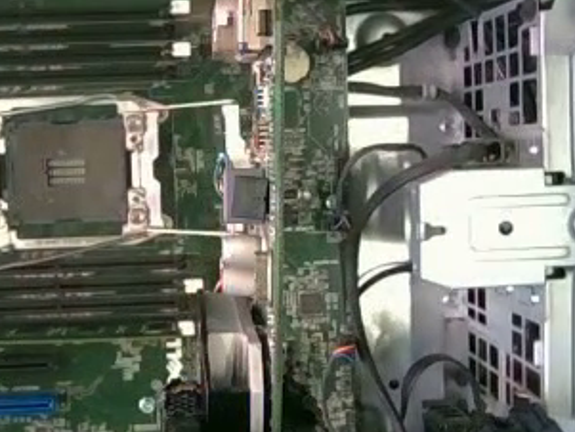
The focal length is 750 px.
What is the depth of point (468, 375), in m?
0.381
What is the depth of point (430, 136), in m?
0.399
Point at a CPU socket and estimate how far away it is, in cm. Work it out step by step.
Position in the image: (65, 163)
Opposite edges: (60, 97), (66, 244)
Span in the image = √((66 − 60)² + (244 − 97)²) = 147 px
Real span ≈ 7.3 cm
Distance = focal length × real span ÷ span in the image = 750 × 7.3 ÷ 147 = 37.2 cm
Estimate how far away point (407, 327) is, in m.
0.405
